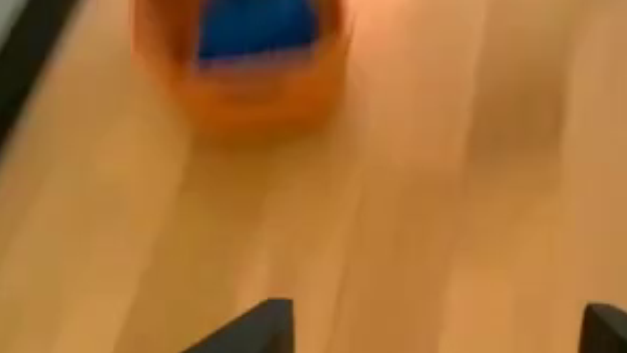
Query: Is the surface at column 566, row 148 less than 81 cm away from where the picture was taken?
Result: yes
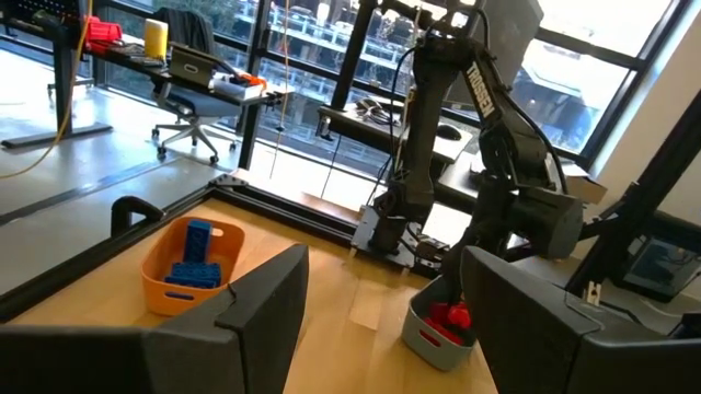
Query: Is the surface at column 539, row 142 less than 110 cm away from where the picture was taken?
Result: yes
